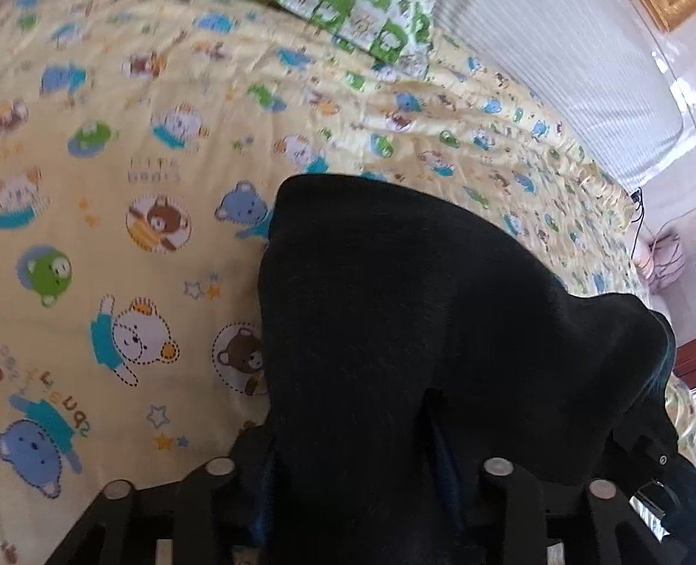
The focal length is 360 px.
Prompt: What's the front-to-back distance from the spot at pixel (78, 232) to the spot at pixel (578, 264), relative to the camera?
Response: ~21.0 cm

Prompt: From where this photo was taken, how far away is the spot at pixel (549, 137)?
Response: ~52.1 cm

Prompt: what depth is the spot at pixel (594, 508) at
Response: ~5.1 cm

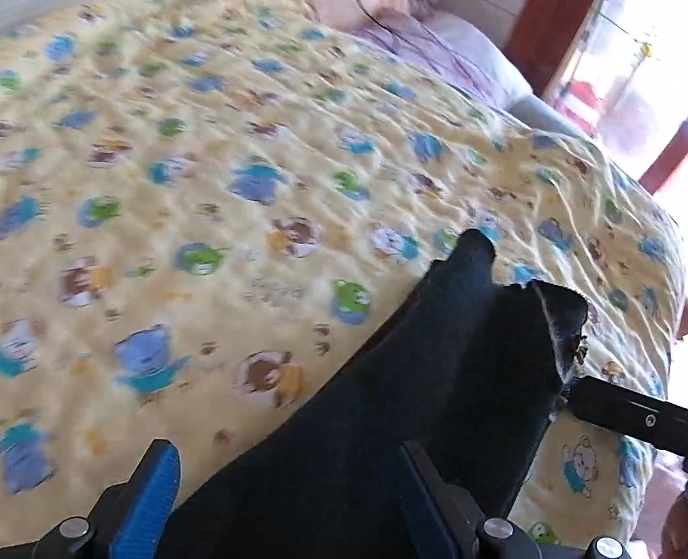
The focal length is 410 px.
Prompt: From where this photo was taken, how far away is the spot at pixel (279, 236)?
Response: ~24.6 cm

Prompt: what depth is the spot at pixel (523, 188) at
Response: ~34.4 cm

